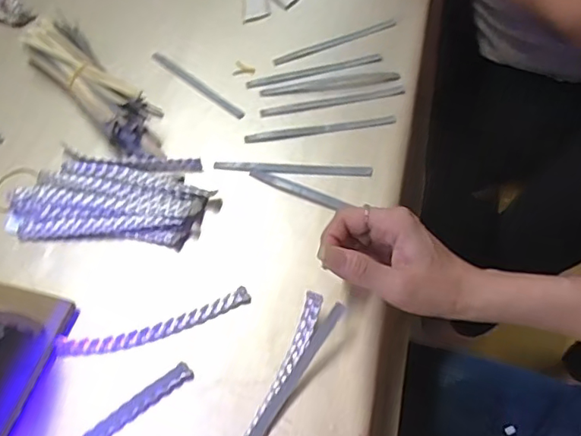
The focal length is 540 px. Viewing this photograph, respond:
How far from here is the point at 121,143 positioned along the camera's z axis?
1.673 ft

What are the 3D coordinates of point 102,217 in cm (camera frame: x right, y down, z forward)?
(-16.2, 0.0, 46.7)

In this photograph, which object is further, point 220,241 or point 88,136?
point 88,136

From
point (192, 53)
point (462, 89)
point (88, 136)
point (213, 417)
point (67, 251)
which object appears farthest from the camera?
point (462, 89)

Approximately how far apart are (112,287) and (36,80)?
28.4 centimetres

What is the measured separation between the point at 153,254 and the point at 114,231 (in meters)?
0.039

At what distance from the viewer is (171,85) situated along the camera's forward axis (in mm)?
577

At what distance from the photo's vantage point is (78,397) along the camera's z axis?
0.390 meters

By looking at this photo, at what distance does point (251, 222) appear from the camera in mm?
465

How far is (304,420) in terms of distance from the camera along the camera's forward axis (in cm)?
37.2

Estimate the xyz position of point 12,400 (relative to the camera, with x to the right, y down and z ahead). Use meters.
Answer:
(-0.198, 0.130, 0.385)

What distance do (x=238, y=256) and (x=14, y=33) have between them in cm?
41.8

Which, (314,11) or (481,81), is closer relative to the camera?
(314,11)

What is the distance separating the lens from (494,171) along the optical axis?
0.767 meters

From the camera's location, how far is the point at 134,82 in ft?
1.933

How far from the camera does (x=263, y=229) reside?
45.9 centimetres

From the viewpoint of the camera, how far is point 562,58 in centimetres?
68.4

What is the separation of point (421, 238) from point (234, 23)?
37.5 centimetres

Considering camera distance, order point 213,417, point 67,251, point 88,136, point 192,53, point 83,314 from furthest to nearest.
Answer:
point 192,53 → point 88,136 → point 67,251 → point 83,314 → point 213,417

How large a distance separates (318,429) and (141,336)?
0.149 meters

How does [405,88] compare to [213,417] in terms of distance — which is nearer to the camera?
[213,417]

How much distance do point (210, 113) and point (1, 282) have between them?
0.804 feet

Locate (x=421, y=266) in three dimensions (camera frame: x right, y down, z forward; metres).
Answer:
(0.089, 0.033, 0.367)
